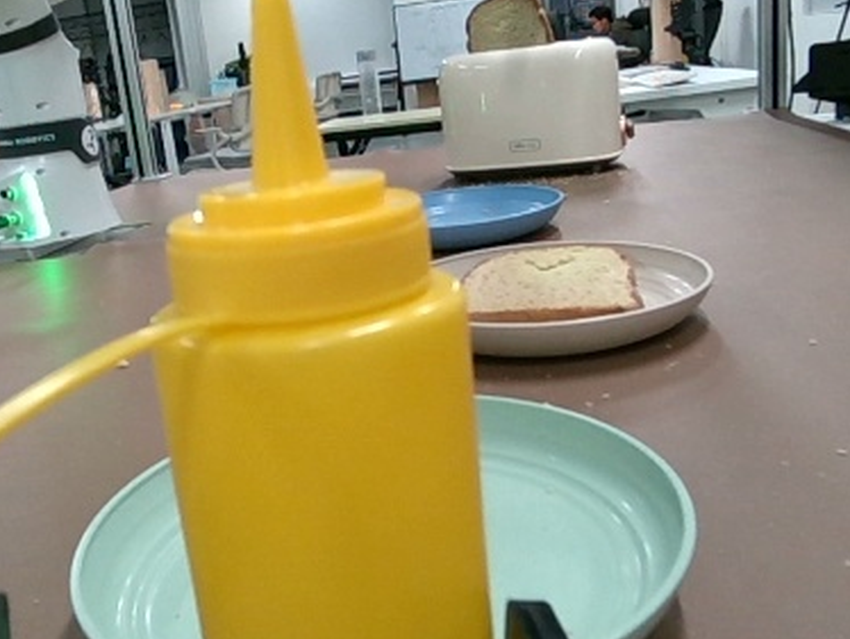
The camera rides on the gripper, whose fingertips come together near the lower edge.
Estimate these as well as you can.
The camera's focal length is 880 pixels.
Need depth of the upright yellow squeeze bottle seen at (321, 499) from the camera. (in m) Close to 0.113 metres.
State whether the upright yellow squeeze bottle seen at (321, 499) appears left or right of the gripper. I'd say right.
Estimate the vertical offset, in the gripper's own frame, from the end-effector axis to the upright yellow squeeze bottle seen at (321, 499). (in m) Nudge it 0.040 metres up.
